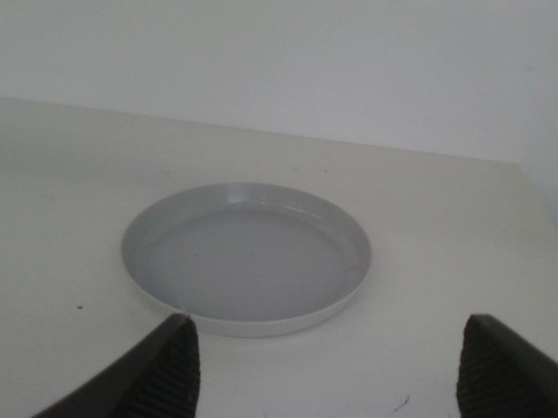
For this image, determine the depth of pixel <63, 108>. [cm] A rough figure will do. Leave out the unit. 65
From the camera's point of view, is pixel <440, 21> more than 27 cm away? yes
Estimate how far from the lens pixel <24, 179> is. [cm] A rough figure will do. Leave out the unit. 49
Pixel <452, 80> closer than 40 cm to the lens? no
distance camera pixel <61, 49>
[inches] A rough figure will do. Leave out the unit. 25
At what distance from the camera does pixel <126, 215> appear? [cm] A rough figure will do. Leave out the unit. 46
